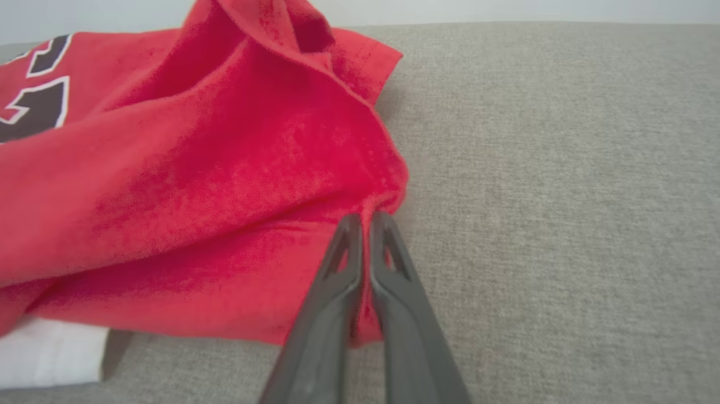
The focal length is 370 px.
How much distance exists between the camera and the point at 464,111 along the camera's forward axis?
0.186m

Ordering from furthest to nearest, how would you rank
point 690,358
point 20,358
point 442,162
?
point 442,162 → point 20,358 → point 690,358

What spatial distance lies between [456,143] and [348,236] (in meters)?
0.093

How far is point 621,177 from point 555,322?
7.3 cm

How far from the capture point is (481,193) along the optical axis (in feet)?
0.474

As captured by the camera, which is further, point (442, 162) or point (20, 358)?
point (442, 162)

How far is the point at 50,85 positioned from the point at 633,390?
0.852 ft

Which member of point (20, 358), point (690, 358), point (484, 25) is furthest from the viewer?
point (484, 25)

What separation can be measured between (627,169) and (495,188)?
0.179 feet

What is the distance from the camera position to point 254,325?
0.371 feet

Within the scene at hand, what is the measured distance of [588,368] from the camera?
3.81 inches

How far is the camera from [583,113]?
0.567ft

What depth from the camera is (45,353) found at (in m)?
0.115

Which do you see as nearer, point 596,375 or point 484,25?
point 596,375

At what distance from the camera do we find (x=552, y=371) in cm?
9.8

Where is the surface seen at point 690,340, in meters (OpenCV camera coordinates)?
(0.095, 0.040, 0.097)

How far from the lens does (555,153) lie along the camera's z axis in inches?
6.08

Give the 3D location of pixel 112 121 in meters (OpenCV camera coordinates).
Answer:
(-0.077, -0.025, 0.120)

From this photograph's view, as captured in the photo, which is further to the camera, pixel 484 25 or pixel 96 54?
pixel 484 25

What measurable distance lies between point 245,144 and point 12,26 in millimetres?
750

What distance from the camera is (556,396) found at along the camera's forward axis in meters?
0.094

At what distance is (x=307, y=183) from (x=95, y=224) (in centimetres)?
6.3

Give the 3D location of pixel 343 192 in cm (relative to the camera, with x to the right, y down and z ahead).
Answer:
(-0.5, -0.3, 13.3)
